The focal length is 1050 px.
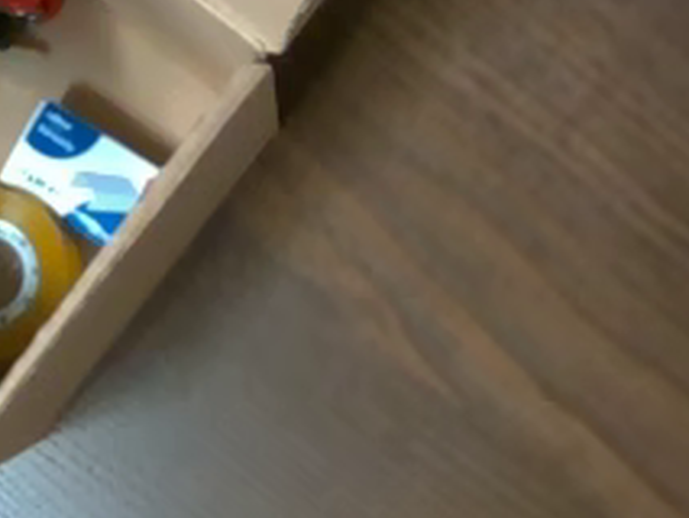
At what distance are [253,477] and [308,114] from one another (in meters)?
0.119

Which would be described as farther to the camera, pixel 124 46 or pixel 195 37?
pixel 124 46

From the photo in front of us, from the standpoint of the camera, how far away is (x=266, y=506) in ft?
1.120

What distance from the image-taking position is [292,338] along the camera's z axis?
0.344 m

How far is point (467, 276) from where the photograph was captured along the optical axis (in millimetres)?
346

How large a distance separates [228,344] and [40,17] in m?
0.121

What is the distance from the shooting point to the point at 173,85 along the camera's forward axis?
341mm

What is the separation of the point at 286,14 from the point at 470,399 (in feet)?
0.501

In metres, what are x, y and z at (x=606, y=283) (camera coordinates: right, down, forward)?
(0.080, 0.009, 0.348)

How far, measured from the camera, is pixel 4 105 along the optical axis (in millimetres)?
338

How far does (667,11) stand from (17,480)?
0.255 m

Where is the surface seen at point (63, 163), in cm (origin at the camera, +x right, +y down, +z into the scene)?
(-8.8, -3.0, 32.3)

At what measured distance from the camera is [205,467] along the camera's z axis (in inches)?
13.42

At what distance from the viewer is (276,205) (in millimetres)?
345

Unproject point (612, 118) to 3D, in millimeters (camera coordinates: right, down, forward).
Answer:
(80, -42, 350)

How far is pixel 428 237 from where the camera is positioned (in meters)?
0.346

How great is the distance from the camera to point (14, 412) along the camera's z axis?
0.257 meters

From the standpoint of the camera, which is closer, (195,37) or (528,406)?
(195,37)

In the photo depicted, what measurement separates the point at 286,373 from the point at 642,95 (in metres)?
0.139
